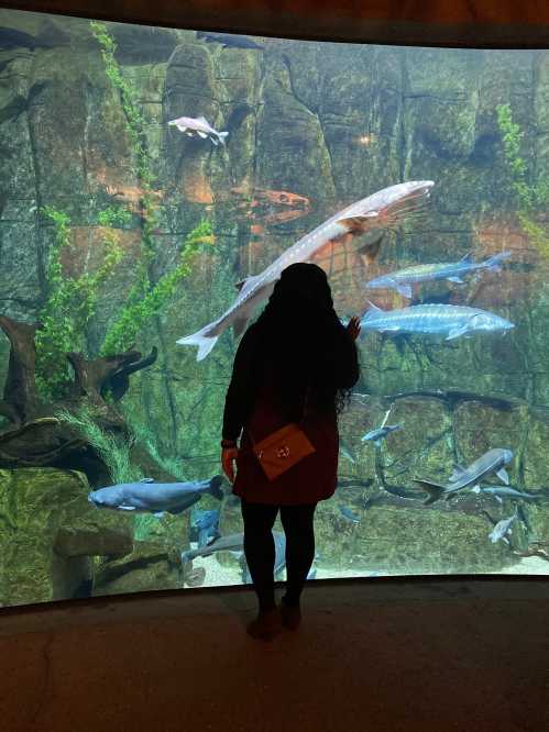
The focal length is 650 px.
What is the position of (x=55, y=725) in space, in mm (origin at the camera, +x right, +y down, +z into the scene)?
(-581, 957, 1739)

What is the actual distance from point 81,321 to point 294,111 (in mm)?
4739

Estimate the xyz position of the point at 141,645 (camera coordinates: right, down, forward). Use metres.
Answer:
(-0.45, 0.95, 2.21)

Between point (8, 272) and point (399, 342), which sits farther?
point (399, 342)

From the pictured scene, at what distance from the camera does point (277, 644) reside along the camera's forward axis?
223cm

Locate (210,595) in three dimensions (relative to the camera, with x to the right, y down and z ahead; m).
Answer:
(-0.26, 0.95, 2.71)

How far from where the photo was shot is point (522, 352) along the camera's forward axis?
1031 centimetres

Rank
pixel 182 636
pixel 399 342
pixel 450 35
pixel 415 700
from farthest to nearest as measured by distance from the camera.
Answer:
pixel 399 342, pixel 450 35, pixel 182 636, pixel 415 700

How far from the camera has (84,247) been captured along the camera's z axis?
26.9ft

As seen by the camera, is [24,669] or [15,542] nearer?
[24,669]

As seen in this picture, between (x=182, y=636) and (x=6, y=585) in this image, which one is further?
(x=6, y=585)

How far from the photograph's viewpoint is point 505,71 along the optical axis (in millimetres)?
10531

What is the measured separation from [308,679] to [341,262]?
714 cm

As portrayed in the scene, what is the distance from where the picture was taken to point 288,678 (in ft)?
6.50

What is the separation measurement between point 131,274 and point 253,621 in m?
6.94

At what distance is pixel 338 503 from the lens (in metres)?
8.61

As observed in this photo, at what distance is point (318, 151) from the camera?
9820mm

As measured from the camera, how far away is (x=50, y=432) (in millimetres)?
5512

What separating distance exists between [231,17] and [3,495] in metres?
4.33

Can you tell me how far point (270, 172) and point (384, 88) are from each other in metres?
2.86

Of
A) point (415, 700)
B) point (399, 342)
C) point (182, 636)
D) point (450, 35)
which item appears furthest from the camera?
point (399, 342)

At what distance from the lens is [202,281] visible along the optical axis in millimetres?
9125

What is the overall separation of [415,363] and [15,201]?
6161 mm
